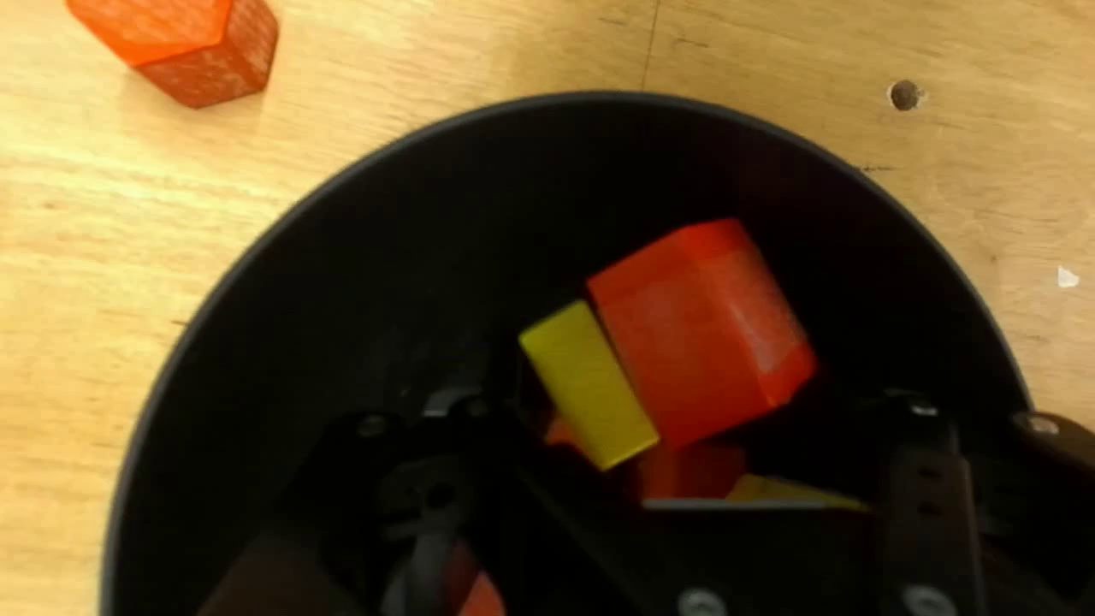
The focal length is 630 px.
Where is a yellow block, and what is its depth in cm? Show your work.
Position in the image: (590, 384)
Edges: (554, 405), (622, 369)
Size in the image = sqrt((622 - 554)**2 + (405 - 369)**2) = 77 px
Physical size ~ 1.8 cm
Depth = focal length * physical size / size in the image = 630 * 1.8 / 77 = 14.7 cm
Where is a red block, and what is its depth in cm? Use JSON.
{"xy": [697, 342], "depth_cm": 12.8}
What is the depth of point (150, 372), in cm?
16.7
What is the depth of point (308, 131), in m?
0.173
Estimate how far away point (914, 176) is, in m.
0.191
